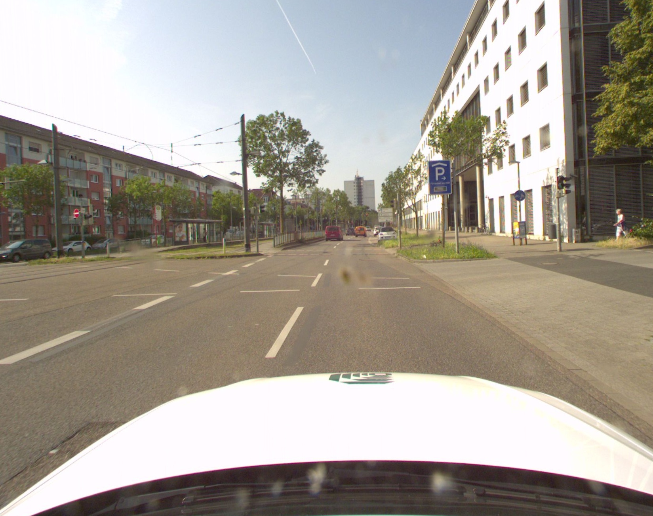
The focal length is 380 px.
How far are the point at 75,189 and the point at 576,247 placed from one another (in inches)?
2547

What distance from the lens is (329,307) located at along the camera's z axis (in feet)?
24.9

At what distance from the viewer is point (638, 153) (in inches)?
720

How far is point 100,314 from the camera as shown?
777 centimetres

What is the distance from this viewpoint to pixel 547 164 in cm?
2093

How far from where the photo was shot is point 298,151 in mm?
32935

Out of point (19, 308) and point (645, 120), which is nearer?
point (19, 308)

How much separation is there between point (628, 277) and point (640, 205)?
13.3 meters

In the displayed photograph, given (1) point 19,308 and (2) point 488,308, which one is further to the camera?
(1) point 19,308

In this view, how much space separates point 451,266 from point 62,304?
11741 millimetres

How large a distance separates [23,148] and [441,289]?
58.3m

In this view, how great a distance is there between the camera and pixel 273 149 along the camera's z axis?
1435 inches

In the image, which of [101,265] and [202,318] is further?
[101,265]

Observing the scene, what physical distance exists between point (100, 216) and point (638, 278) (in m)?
69.1

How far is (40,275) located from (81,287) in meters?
5.39

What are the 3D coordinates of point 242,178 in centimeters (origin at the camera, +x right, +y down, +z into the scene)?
(-497, -480, 2345)

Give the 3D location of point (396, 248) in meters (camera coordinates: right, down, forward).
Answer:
(4.18, -0.55, 22.30)

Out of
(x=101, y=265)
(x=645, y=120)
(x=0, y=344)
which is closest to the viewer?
(x=0, y=344)

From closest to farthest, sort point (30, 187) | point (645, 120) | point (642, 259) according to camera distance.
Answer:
point (642, 259) < point (645, 120) < point (30, 187)

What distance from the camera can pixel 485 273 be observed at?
11485mm

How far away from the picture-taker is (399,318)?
21.3 feet

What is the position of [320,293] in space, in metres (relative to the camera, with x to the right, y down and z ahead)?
(-0.10, 0.82, 9.25)

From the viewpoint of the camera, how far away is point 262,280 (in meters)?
11.9
